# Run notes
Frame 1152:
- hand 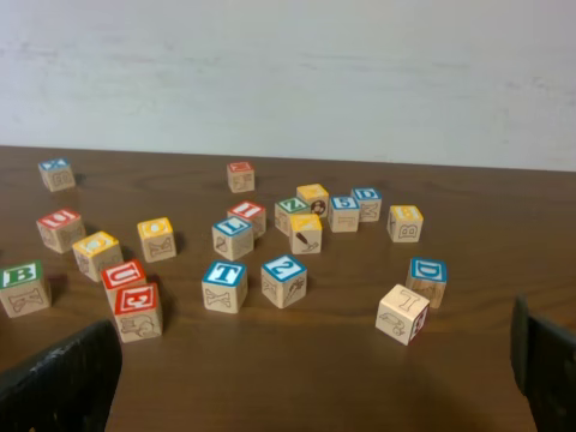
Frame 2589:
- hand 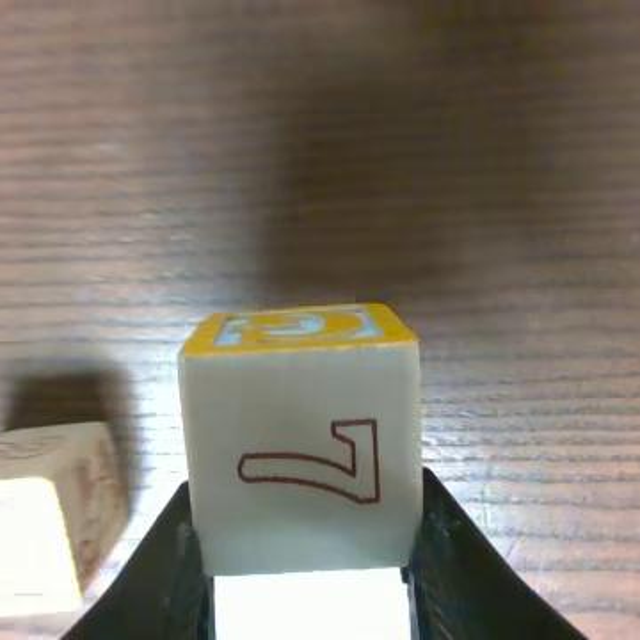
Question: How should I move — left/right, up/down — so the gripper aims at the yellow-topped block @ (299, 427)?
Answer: Translate 0.1 cm right and 2.5 cm up.

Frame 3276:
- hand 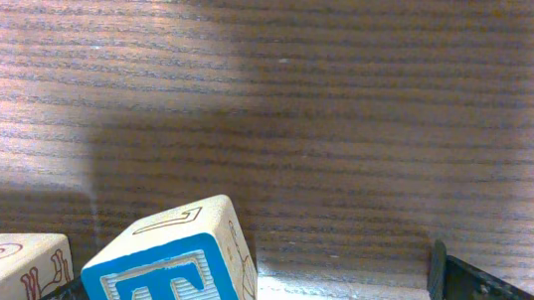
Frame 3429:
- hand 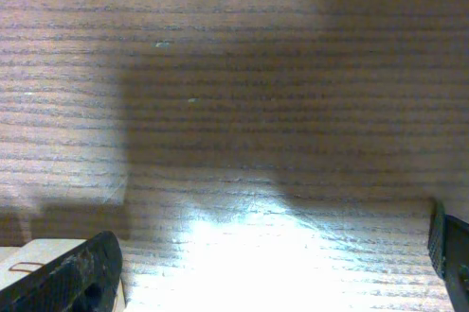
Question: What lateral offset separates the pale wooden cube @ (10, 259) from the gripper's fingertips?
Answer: Should be 8.2 cm left.

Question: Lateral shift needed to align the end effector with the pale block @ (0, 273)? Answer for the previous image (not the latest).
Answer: Something like 5.9 cm left.

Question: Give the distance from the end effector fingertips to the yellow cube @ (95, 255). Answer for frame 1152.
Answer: I'd put it at 31.3 cm.

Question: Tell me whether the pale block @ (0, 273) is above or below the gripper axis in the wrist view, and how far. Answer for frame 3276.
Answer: 2.1 cm up.

